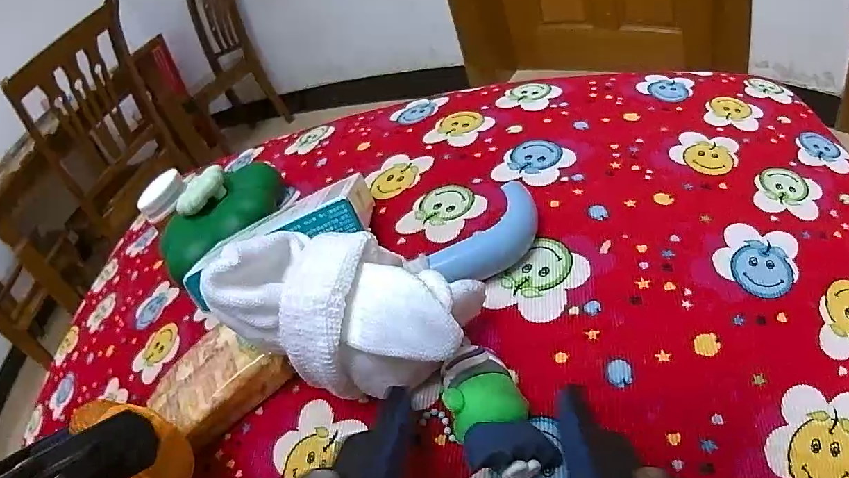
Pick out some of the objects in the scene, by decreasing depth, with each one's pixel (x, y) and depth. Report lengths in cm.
wooden chair: [158, 71]; 96.6 cm
white bottle cap: [157, 201]; 22.5 cm
teal and white box: [346, 205]; 15.9 cm
blue curved handle: [482, 255]; 15.0 cm
packaged biscuit: [221, 378]; 13.3 cm

